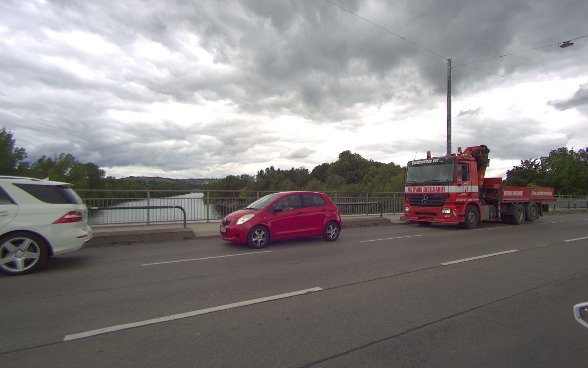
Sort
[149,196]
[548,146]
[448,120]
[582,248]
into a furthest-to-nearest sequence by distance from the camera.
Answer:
[548,146] → [448,120] → [149,196] → [582,248]

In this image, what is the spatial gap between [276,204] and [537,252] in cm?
632

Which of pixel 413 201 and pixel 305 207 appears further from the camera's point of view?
pixel 413 201

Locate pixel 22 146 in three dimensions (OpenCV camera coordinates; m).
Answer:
(-55.53, -7.74, 61.13)

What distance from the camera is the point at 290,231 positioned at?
336 inches

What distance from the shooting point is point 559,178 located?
236 feet

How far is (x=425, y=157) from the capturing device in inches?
512

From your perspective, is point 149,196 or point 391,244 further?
point 149,196

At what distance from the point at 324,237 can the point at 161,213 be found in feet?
21.9

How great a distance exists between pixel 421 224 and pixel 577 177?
86.0m

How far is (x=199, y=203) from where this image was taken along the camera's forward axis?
41.1 feet

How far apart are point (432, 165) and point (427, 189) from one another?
2.05 meters

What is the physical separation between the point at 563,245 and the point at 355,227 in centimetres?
631

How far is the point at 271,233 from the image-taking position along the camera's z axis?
8.28 m

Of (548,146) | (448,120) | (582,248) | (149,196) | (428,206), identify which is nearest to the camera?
(582,248)

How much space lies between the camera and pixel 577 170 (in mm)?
72568

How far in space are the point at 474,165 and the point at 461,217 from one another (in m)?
2.41

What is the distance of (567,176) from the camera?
72.4 m

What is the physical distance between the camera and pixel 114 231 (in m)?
8.53

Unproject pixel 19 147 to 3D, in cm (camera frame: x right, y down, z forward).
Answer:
(-5597, -751, 6093)

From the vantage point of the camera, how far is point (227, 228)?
315 inches

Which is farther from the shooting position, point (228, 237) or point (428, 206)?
point (428, 206)

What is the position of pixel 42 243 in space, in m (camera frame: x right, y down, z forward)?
(-4.73, 1.02, 5.61)
